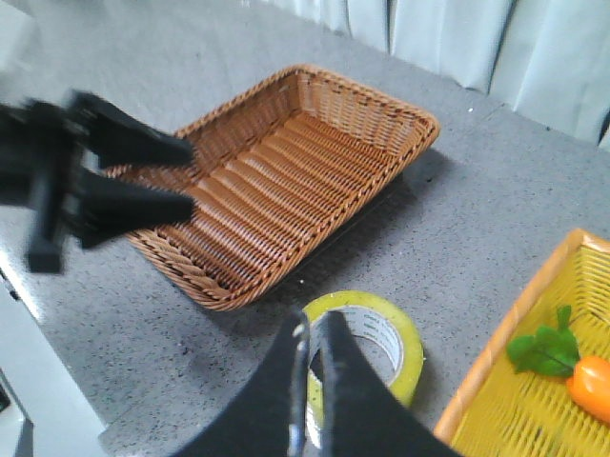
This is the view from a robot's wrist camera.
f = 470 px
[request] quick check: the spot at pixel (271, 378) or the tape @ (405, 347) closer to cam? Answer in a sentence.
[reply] Depth-wise, of the spot at pixel (271, 378) and the tape @ (405, 347), the nearer is the spot at pixel (271, 378).
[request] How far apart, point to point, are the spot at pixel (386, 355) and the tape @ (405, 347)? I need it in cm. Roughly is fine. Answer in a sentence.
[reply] Measured in 3D, the distance from the spot at pixel (386, 355) to the tape @ (405, 347) is 6cm.
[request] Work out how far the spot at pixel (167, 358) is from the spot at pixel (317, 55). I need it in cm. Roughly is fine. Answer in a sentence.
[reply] A string stretched from the spot at pixel (167, 358) to the spot at pixel (317, 55) would measure 55cm.
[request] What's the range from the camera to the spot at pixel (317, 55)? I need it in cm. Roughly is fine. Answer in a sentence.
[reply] Judging by eye, the spot at pixel (317, 55) is 78cm from the camera.
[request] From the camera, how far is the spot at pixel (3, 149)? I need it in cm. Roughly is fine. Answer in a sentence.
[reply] The spot at pixel (3, 149) lies at roughly 26cm from the camera.
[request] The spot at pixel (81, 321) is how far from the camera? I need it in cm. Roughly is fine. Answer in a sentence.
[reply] Judging by eye, the spot at pixel (81, 321) is 46cm from the camera.
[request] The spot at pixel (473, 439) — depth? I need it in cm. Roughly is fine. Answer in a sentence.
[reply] The range from the camera to the spot at pixel (473, 439) is 33cm.
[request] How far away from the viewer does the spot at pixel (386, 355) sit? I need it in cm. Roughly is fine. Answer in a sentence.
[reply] The spot at pixel (386, 355) lies at roughly 42cm from the camera.
